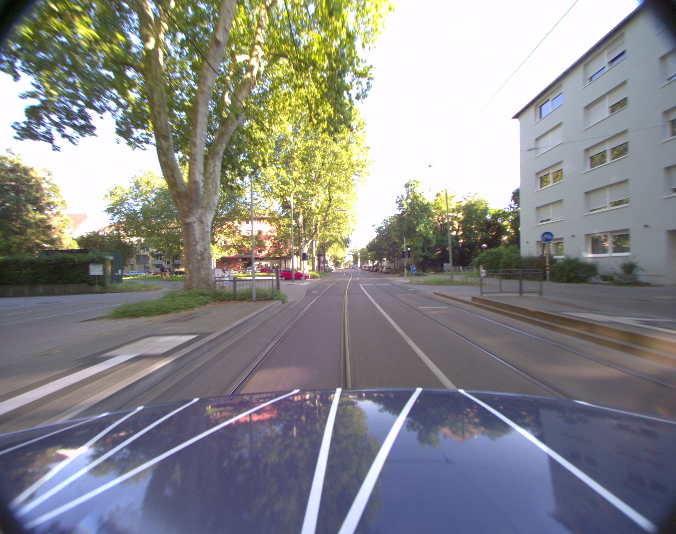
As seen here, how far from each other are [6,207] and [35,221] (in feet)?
7.74

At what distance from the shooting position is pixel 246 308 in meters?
7.88

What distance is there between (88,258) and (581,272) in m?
31.8

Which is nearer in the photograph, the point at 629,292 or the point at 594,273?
the point at 629,292

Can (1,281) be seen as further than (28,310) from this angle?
Yes

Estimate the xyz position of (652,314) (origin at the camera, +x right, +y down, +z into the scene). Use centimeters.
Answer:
(892, 127, 676)

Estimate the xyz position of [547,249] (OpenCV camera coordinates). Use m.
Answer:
(17.14, -1.62, 19.58)

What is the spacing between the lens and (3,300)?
14.2m

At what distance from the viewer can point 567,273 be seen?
15.4 m

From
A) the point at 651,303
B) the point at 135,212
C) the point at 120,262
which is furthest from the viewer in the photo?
the point at 135,212

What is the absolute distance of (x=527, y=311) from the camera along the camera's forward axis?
21.4ft

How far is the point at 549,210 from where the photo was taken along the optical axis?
18704 millimetres

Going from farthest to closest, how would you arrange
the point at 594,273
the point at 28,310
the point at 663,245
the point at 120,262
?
the point at 120,262
the point at 594,273
the point at 663,245
the point at 28,310

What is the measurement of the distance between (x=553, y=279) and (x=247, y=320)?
66.5ft

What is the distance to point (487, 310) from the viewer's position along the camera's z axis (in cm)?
772

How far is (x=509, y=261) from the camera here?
20.4 m

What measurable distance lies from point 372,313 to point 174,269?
6878 cm

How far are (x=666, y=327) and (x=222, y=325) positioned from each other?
9992 mm

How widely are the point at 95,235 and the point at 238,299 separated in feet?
147

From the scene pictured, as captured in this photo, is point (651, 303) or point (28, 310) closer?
point (651, 303)

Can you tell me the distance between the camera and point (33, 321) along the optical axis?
26.4 ft

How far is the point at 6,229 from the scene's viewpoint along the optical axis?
82.3 ft

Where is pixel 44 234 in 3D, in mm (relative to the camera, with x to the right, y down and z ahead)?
(-36826, -4442, 29643)
